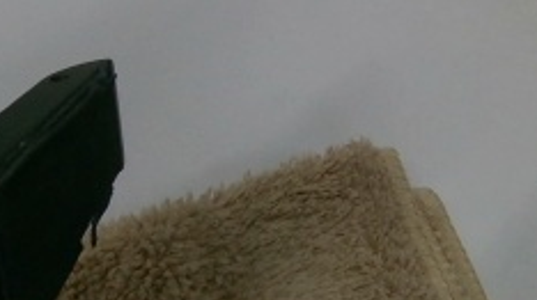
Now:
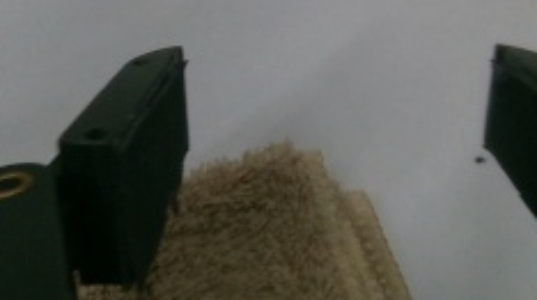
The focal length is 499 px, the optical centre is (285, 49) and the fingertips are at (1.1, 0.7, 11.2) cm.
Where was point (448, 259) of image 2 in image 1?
[517, 260]
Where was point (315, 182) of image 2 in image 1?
[393, 174]
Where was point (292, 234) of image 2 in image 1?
[374, 220]
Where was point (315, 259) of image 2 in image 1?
[396, 242]
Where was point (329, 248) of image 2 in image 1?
[408, 232]
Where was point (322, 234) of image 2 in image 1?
[402, 219]
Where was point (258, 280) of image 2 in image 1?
[345, 261]
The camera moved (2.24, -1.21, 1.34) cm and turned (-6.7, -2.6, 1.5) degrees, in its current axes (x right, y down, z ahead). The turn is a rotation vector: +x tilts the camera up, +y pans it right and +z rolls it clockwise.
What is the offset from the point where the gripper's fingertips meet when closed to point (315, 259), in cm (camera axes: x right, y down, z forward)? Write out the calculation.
In image 1: (396, 242)
Lens distortion: small
With the camera's turn undone = (396, 242) rotated by (6.7, 2.6, -1.5) degrees = (420, 176)
Shift in x = 420 - 315 = 105 px
Pixels from centre = 420 - 285 = 135 px
Depth = (focal length · move right - pixels from centre · move ahead) / shift = (499 · 2.24 - 135 · 1.34) / 105 = (1117.76 - 180.9) / 105 = 936.86 / 105 = 8.9 cm
Right of the camera = (x - centre x) · depth / focal length = (315 - 285) · 8.9 / 499 = 0.5 cm
Down from the camera = (y - centre y) · depth / focal length = (259 - 49) · 8.9 / 499 = 3.7 cm
Offset = (right, down, depth) - fingertips = (0.5, 3.7, 8.9) - (1.1, 0.7, 11.2) = (-0.6, 3.0, -2.3) cm
Is that point where the fingertips would close? no
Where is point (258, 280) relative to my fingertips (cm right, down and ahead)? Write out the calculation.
In image 1: (345, 261)
Lens distortion: small
With the camera's turn undone = (345, 261) rotated by (6.7, 2.6, -1.5) degrees = (370, 194)
Shift in x = 370 - 258 = 112 px
Pixels from centre = 370 - 285 = 85 px
Depth = (focal length · move right - pixels from centre · move ahead) / shift = (499 · 2.24 - 85 · 1.34) / 112 = (1117.76 - 113.9) / 112 = 1003.86 / 112 = 9.0 cm
Right of the camera = (x - centre x) · depth / focal length = (258 - 285) · 9.0 / 499 = -0.5 cm
Down from the camera = (y - centre y) · depth / focal length = (280 - 49) · 9.0 / 499 = 4.2 cm
Offset = (right, down, depth) - fingertips = (-0.5, 4.2, 9.0) - (1.1, 0.7, 11.2) = (-1.6, 3.5, -2.2) cm
Is that point where the fingertips would close? no
